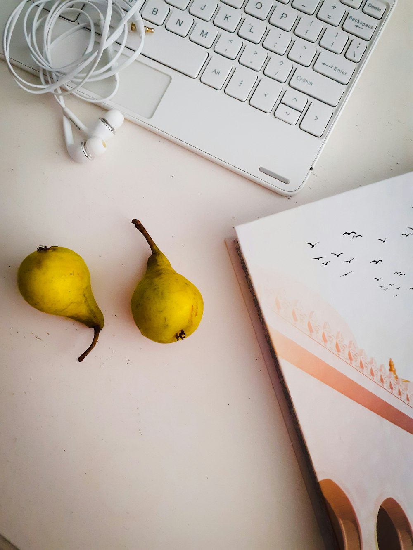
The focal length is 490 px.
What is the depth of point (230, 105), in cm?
30.6
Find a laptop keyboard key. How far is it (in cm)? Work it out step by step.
Position in the image: (175, 53)
Opposite edges: (131, 36), (203, 63)
Size in pixels = √((203 - 131)² + (63 - 36)²) = 77 px
Actual size ≈ 4.8 cm
Depth = focal length · actual size / size in pixels = 490 · 4.8 / 77 = 30.5 cm
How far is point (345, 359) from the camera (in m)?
0.286
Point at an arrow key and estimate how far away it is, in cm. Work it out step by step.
Position in the image: (316, 119)
Opposite edges: (308, 132), (324, 105)
Size in pixels = √((324 - 308)² + (132 - 105)²) = 31 px
Actual size ≈ 2.0 cm
Depth = focal length · actual size / size in pixels = 490 · 2.0 / 31 = 31.6 cm
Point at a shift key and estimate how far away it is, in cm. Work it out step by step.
Position in the image: (317, 86)
Opposite edges: (293, 74), (341, 96)
Size in pixels = √((341 - 293)² + (96 - 74)²) = 53 px
Actual size ≈ 3.3 cm
Depth = focal length · actual size / size in pixels = 490 · 3.3 / 53 = 30.5 cm
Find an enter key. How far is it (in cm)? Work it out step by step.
Position in the image: (334, 67)
Opposite edges: (316, 59), (352, 74)
Size in pixels = √((352 - 316)² + (74 - 59)²) = 39 px
Actual size ≈ 2.4 cm
Depth = focal length · actual size / size in pixels = 490 · 2.4 / 39 = 30.2 cm
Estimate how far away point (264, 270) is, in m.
0.292
